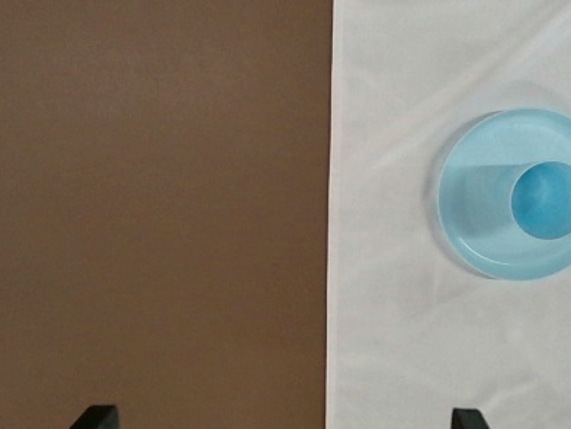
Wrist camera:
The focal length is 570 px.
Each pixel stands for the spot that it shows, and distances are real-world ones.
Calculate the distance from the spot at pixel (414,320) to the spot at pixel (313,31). Around 33.5 cm.
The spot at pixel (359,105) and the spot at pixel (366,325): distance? Around 24.4 cm.
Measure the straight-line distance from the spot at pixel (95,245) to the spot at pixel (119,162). Around 9.9 cm.
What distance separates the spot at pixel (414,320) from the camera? Around 62.9 cm.
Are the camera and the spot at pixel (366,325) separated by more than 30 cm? Yes.
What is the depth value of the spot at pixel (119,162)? Around 63.0 cm.
